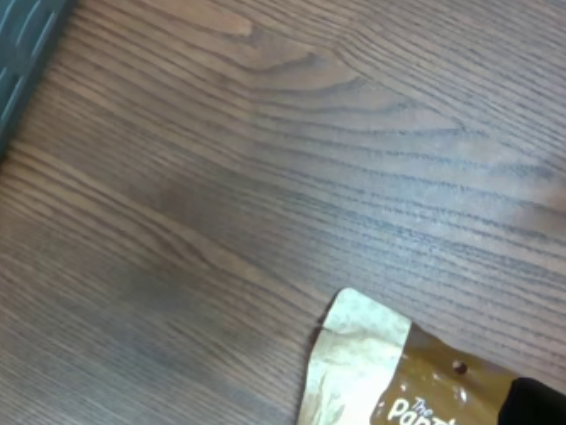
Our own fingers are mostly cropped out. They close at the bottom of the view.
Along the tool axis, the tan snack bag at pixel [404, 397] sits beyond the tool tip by 14.8 centimeters.
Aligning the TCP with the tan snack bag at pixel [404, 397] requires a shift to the right.
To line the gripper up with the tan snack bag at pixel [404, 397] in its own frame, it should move 9.6 centimeters to the right and 14.4 centimeters down.
